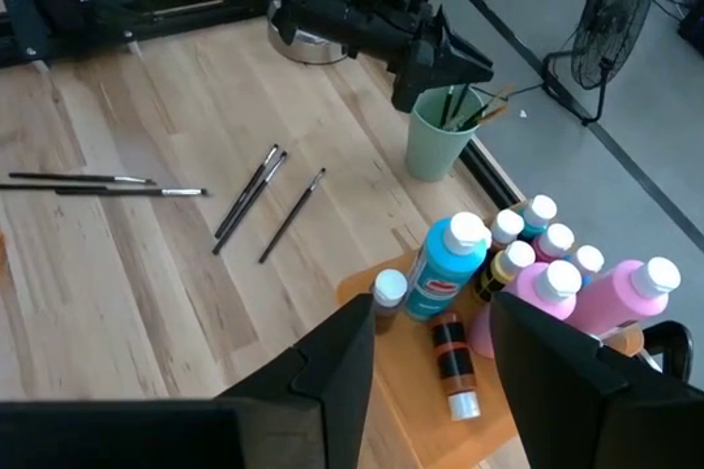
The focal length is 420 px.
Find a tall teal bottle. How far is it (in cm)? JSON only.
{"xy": [453, 253], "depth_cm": 32.9}
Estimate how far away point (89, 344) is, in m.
0.381
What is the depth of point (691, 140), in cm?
192.6
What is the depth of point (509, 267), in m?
0.392
